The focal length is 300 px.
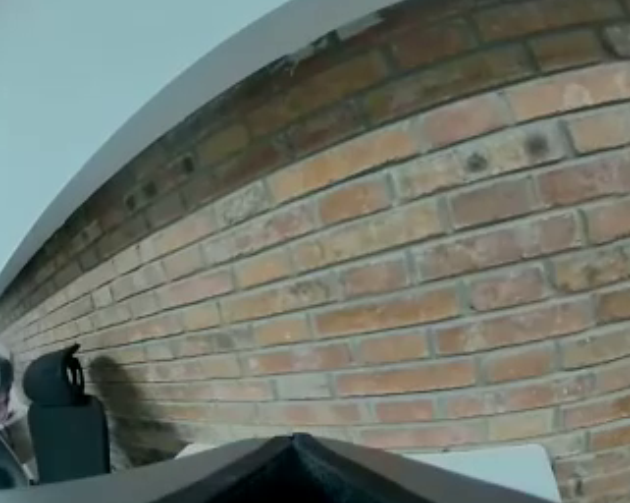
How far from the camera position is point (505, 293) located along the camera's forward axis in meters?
0.382

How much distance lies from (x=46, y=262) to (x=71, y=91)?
720 millimetres

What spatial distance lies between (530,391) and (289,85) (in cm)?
60.7

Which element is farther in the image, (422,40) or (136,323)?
(136,323)

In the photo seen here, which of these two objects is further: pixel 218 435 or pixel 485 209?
pixel 218 435

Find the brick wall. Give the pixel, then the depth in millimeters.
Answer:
(546,242), 356 millimeters

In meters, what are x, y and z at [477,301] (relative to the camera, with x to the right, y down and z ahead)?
(0.234, 0.067, 0.397)

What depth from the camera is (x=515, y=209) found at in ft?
1.203

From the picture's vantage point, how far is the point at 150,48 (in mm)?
359

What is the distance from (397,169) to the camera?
41.7 centimetres

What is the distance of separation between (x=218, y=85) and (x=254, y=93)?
0.073 metres

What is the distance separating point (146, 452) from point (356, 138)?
1.117 m

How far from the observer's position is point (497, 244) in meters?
0.380

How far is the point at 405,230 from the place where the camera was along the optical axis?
0.423m

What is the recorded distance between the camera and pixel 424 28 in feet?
1.212

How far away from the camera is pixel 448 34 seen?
0.360 m

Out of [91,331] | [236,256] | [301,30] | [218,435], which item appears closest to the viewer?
[301,30]

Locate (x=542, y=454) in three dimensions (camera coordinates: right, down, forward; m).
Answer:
(0.373, 0.308, 0.347)
